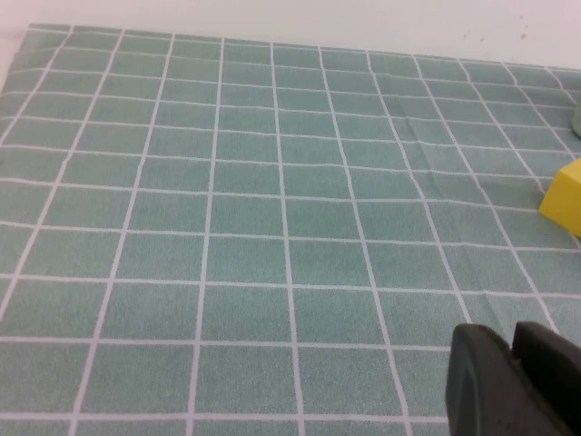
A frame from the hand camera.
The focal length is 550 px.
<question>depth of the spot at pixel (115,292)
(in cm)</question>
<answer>That's 29.4 cm.</answer>
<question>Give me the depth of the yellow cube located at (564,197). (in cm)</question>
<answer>Approximately 37.5 cm.</answer>
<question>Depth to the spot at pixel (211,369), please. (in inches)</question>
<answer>10.4 in, roughly.</answer>
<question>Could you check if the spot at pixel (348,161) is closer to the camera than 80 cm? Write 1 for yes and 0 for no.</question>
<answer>1</answer>
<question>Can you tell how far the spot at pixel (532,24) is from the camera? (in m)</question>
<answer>Depth: 0.586 m.</answer>
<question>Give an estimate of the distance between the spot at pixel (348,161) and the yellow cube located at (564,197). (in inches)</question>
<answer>5.9 in or so.</answer>
